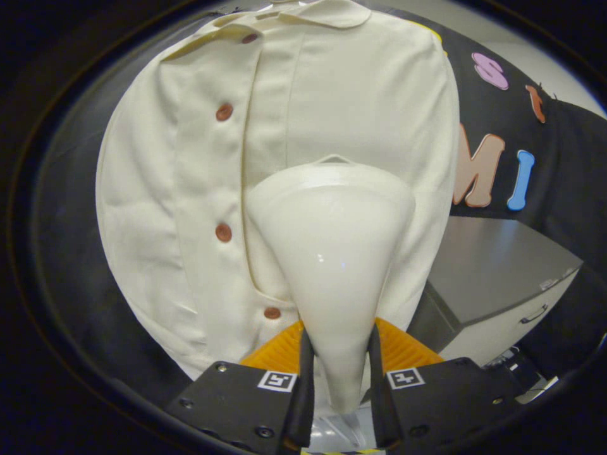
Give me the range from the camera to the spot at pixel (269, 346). Approximately 99 mm.
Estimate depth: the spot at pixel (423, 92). It's about 128 mm away.
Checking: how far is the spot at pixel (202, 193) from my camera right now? Looks like 171 mm.
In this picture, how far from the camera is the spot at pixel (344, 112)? Looks like 141 mm.
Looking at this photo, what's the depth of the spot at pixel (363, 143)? About 148 mm from the camera.
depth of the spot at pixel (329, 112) The camera is 142 mm from the spot at pixel (329, 112).
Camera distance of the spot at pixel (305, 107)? I'd say 142 mm.
